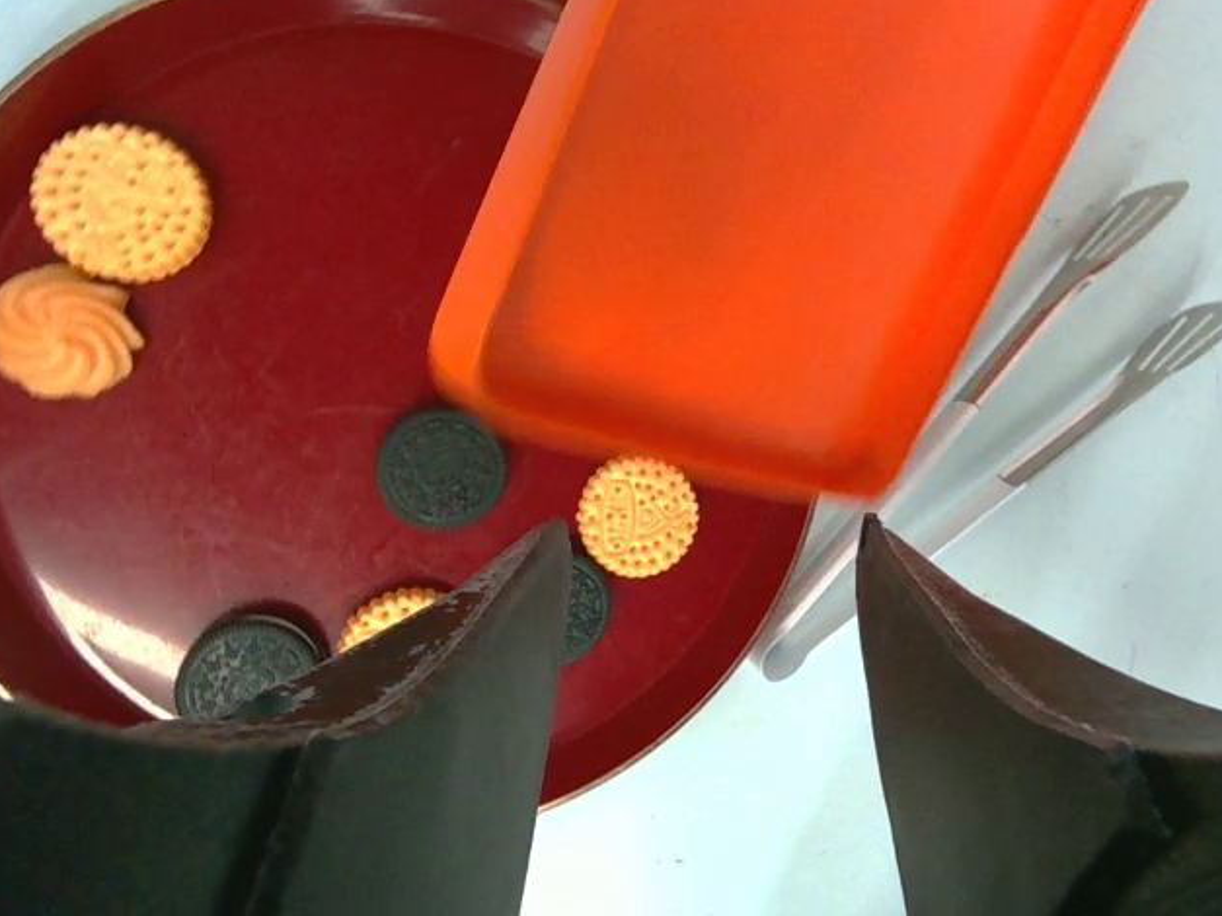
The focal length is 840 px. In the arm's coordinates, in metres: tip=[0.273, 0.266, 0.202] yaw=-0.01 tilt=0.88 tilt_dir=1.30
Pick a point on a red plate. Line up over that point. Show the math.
Red plate: pixel (108, 517)
Where the gripper would land: (569, 468)
Offset right in the picture ≈ -0.153 m
Offset up in the picture ≈ -0.014 m
Picture right, in the arm's axes = (cos(yaw), sin(yaw)) = (cos(-0.01), sin(-0.01)) = (1.000, -0.010)
Picture up, in the arm's axes = (-sin(yaw), cos(yaw)) = (0.010, 1.000)
Move = offset right · picture right + offset up · picture up = -0.153 · (1.000, -0.010) + (-0.014) · (0.010, 1.000) = (-0.153, -0.012) m
Goal = tip + move = (0.273, 0.266) + (-0.153, -0.012) = (0.120, 0.254) m
Length of the move = √((-0.153)² + (-0.012)²) = 0.153 m
Lined up to begin with (within 0.02 m)? 0.153 ≥ 0.02, so no
